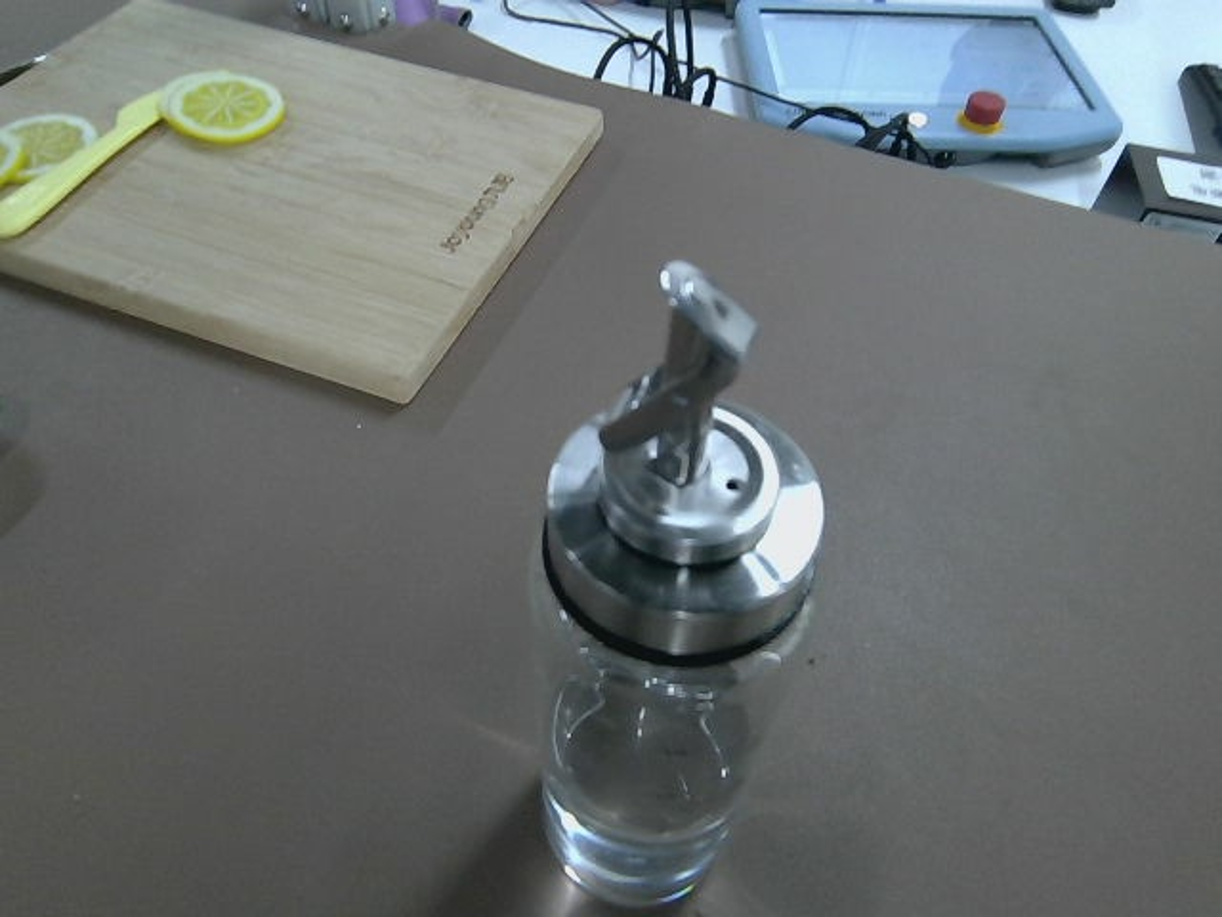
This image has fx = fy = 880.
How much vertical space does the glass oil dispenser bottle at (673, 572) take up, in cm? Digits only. 20.5
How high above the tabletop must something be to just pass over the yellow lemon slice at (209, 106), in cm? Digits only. 2.5
